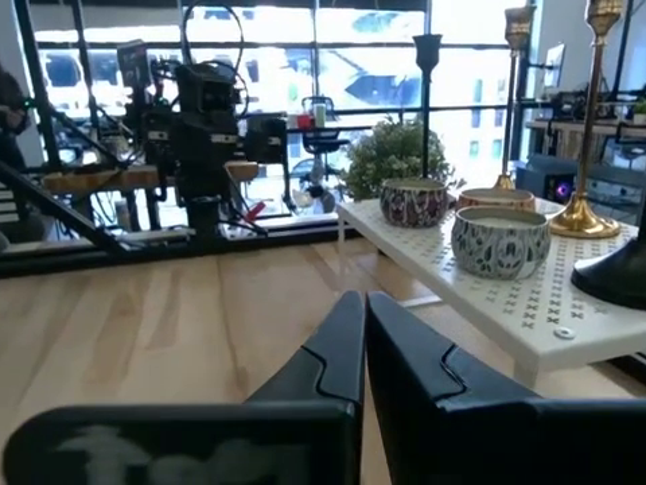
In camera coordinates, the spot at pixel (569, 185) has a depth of 329.5 centimetres.
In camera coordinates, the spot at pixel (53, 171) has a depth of 159.7 centimetres.
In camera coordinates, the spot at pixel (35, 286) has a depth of 63.2 centimetres.
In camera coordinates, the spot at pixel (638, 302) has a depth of 23.0 centimetres.
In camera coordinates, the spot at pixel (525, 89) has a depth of 409.1 centimetres.
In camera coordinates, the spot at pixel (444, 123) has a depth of 425.3 centimetres.
